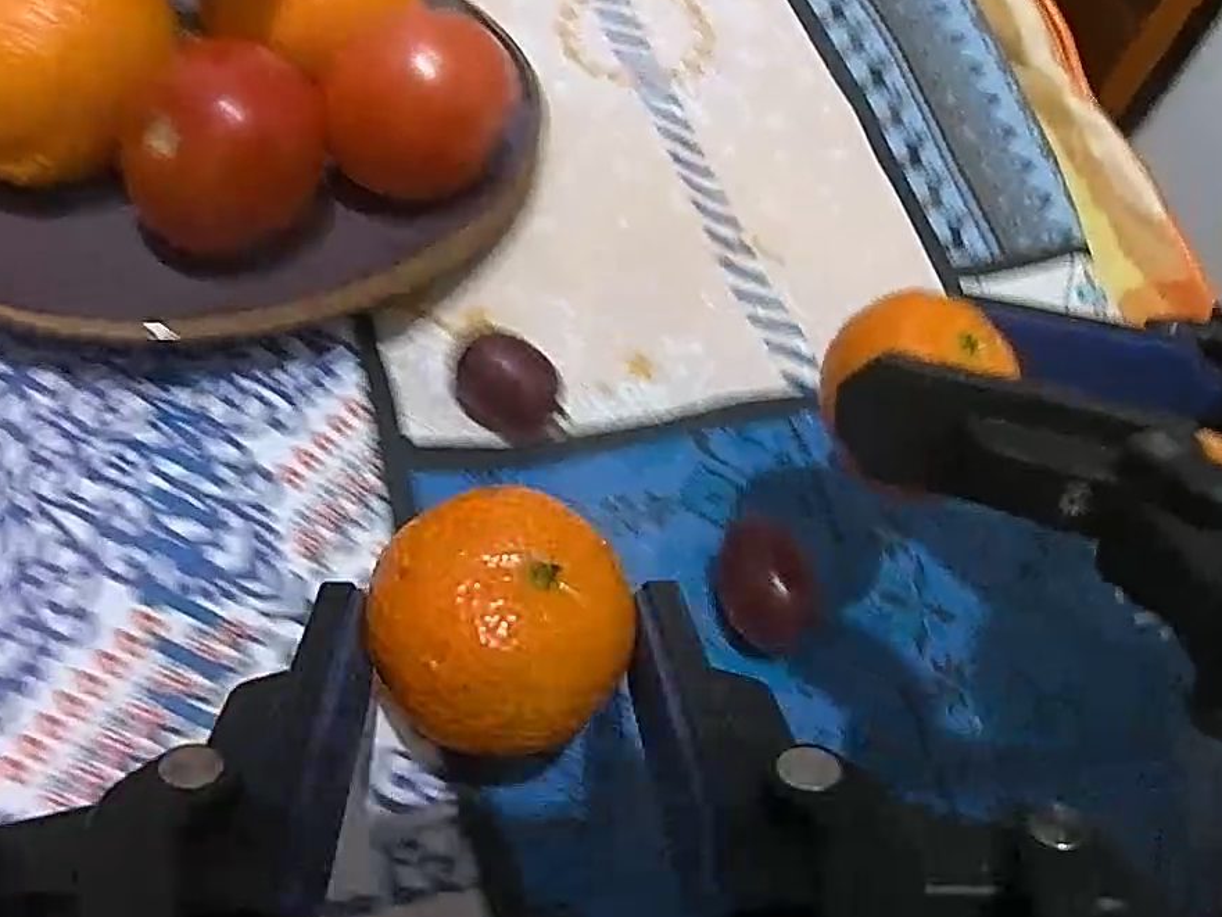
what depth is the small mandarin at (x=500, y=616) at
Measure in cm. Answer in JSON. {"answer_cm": 10.3}
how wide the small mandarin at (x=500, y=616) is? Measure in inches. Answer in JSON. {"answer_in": 1.4}
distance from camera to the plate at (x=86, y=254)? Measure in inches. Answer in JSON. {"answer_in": 7.1}
